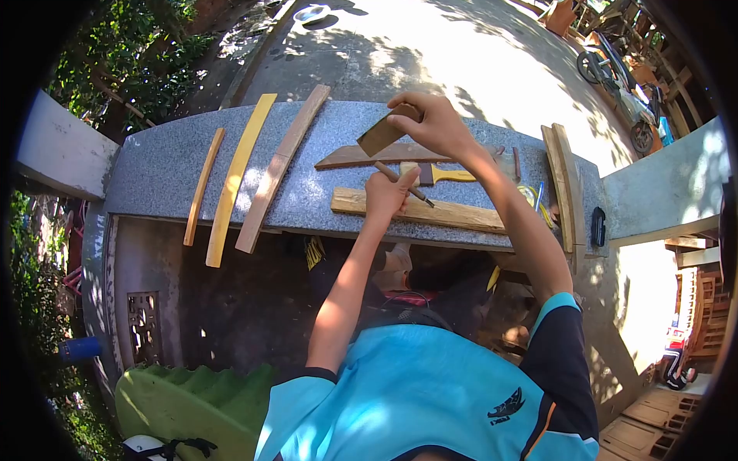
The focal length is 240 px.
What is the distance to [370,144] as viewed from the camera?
1.146ft

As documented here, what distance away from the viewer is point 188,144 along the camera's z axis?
0.48 meters

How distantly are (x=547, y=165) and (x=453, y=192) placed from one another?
0.32m

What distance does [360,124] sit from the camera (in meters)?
0.48

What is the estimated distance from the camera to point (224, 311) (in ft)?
3.37

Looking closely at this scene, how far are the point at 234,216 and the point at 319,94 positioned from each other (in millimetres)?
329

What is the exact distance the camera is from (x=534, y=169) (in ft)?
1.57

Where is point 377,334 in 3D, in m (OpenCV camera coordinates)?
(0.015, 0.181, 0.388)

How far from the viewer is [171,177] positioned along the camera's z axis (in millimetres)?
467

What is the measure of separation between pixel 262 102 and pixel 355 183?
0.33 metres

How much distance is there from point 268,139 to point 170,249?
3.440ft

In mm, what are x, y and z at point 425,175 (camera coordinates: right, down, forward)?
(113, -109, 457)

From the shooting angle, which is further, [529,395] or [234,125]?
[234,125]

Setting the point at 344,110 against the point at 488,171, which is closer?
the point at 488,171

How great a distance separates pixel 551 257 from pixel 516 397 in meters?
0.16

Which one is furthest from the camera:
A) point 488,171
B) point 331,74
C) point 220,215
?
point 331,74

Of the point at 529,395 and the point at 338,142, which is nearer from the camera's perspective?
the point at 529,395

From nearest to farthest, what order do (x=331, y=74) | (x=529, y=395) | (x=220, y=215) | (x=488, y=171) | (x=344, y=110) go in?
1. (x=529, y=395)
2. (x=488, y=171)
3. (x=220, y=215)
4. (x=344, y=110)
5. (x=331, y=74)

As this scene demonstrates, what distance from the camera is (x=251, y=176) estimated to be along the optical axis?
461 millimetres

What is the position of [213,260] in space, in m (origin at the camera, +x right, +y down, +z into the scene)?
(-0.330, 0.062, 0.423)

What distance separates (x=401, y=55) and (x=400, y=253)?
1.82 metres

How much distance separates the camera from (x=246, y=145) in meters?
0.47

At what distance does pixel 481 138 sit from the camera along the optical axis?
0.49m
